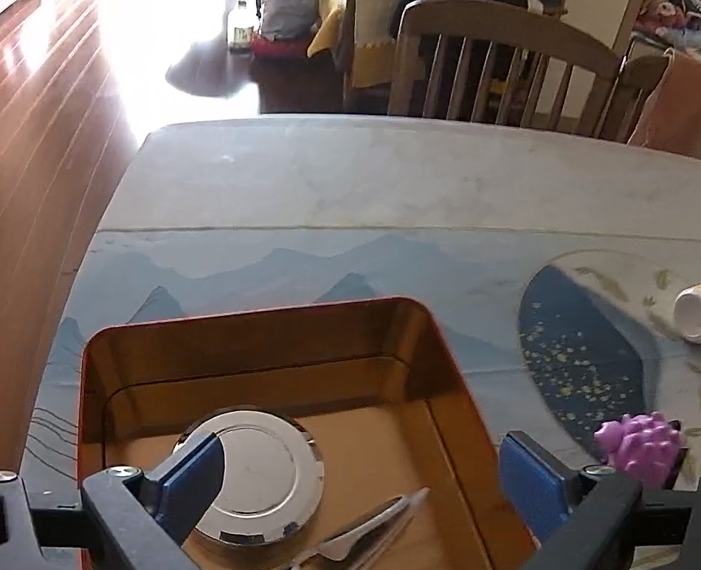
Q1. How much is the distance from the round silver tin at (262, 486) to the red tin box at (446, 353), in centimeters? Number only.
A1. 11.1

Q2. Find the distance between pixel (585, 257) and the camera. Report lengths in centimeters. Number only.
A2. 44.7

Q3. The purple spiky toy at (642, 441) is how far from pixel (161, 63), in centimeters? Number only.
A3. 263.3

Q4. What's the distance between pixel (401, 502) and pixel (448, 55), in centimeters? Number only.
A4. 97.5

Q5. Which is nearer in depth, pixel (173, 78) or the purple spiky toy at (642, 441)?
A5. purple spiky toy at (642, 441)

Q6. What's the range from the camera to the red tin box at (446, 353), in centimeters? Number only.
A6. 27.3

Q7. Distance of the round silver tin at (262, 486) from the lens, in centimeters? Number only.
A7. 24.1

Q8. Range to pixel (448, 55), in centimeters? Number only.
A8. 101.9

